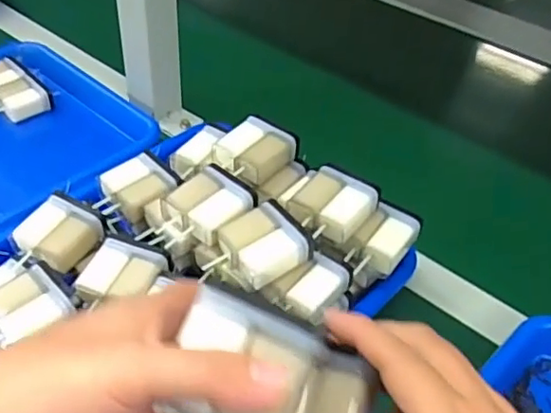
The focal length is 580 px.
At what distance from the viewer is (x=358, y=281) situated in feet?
1.402

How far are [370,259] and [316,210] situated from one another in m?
0.053

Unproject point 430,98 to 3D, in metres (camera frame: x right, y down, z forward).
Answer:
(0.290, -0.204, 1.118)

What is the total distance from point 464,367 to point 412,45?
0.979m

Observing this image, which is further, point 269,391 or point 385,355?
point 385,355

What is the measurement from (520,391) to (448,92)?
2.459 feet

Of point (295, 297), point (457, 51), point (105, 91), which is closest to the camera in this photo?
point (295, 297)

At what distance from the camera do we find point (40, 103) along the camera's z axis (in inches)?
23.33

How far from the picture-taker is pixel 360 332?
0.249 metres

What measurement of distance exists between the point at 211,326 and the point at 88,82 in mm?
476

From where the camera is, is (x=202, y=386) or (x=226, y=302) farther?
(x=226, y=302)

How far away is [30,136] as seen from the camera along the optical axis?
594mm

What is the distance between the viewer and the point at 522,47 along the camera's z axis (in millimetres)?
856

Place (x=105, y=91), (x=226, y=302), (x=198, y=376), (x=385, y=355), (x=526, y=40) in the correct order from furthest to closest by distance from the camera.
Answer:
(x=526, y=40) > (x=105, y=91) > (x=385, y=355) > (x=226, y=302) > (x=198, y=376)

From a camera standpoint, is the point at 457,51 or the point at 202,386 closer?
the point at 202,386

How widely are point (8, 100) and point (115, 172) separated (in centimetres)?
22.0

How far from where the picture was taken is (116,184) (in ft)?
1.429

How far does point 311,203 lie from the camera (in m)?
0.403

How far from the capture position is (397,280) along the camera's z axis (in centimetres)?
44.3

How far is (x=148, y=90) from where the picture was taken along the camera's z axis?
587mm

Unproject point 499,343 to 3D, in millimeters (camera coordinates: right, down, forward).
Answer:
(161, 99, 431)

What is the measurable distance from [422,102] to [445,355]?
955mm

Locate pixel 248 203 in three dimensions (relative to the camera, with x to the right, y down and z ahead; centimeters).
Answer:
(-1.8, -0.2, 39.9)
